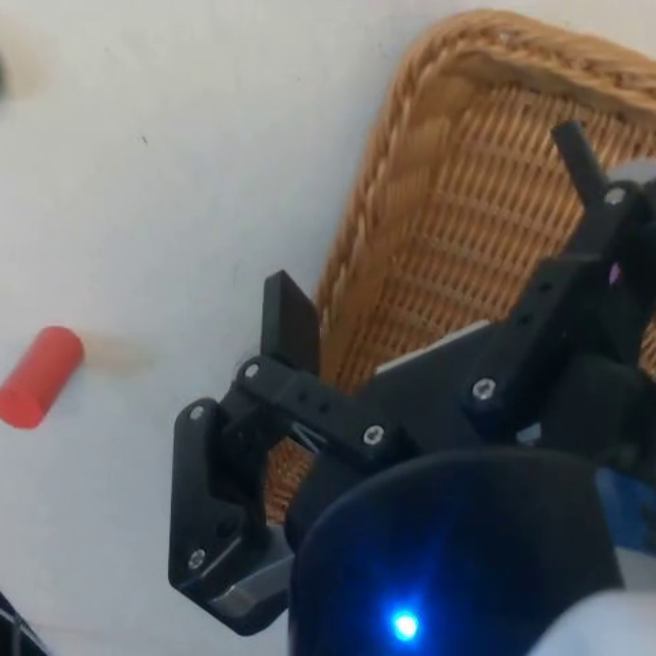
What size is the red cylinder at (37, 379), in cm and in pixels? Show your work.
Real size: about 6.7 cm
Edge pixels: (7, 423), (71, 333)
Size in pixels = sqrt((71 - 7)^2 + (423 - 333)^2) = 110 px
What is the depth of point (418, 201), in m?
0.402
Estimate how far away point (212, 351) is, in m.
0.496
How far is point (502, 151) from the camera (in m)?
0.391
